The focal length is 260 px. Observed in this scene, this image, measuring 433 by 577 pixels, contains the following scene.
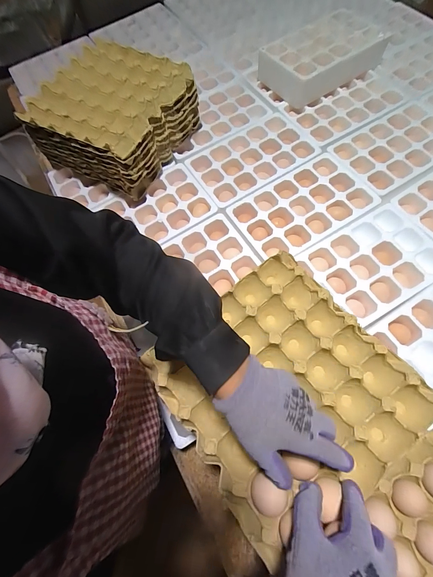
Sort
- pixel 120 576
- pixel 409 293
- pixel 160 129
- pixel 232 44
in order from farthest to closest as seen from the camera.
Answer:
pixel 120 576
pixel 232 44
pixel 160 129
pixel 409 293

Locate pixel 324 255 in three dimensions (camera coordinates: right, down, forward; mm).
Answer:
(229, -69, 556)

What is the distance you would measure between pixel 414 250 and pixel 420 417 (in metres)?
0.346

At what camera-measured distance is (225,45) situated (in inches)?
35.63

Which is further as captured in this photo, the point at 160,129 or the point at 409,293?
the point at 160,129

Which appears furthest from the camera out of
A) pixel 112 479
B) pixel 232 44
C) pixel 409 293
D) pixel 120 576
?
pixel 120 576

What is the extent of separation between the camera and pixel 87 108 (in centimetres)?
57.4

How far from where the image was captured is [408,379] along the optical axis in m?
0.325

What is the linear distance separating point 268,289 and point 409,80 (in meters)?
0.804

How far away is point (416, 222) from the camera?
55.7cm

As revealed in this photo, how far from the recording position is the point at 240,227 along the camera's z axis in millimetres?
577

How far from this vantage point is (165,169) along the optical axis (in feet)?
2.199

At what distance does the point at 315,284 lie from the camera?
16.38 inches

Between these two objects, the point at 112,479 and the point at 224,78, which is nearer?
the point at 112,479

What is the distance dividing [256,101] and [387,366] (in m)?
0.752

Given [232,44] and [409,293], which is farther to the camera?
[232,44]

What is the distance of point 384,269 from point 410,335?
131 mm

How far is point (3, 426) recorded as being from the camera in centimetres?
13.2

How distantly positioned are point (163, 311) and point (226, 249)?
35.3 centimetres

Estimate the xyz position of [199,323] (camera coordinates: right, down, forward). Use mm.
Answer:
(-16, 34, 261)

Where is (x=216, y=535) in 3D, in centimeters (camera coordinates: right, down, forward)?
(0.0, 40.5, 43.2)

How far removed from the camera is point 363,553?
0.210 meters

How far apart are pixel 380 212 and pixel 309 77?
0.410m
